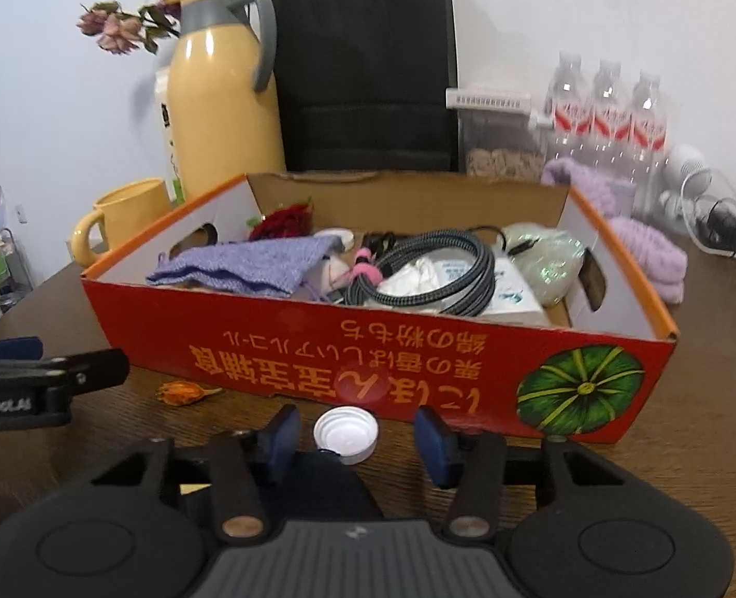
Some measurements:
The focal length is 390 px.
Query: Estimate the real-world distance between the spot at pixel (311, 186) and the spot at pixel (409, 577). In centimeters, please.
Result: Around 37.0 cm
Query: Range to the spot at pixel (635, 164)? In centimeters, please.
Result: Around 43.7 cm
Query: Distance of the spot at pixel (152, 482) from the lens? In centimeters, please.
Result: Around 6.2 cm
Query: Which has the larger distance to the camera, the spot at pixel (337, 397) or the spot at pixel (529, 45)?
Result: The spot at pixel (529, 45)
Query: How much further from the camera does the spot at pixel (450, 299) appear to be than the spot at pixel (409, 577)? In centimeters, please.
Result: Around 14.9 cm
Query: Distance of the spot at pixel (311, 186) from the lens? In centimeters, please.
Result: Around 37.5 cm
